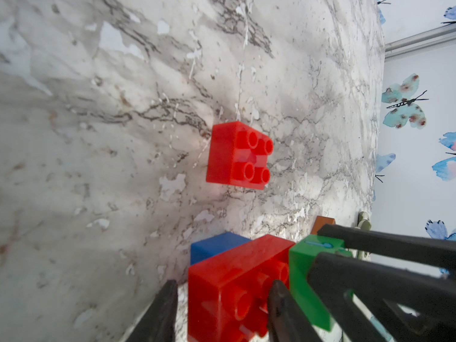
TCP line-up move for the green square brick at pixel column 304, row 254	39 millimetres right, 15 millimetres up
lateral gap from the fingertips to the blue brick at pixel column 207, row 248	6 millimetres left
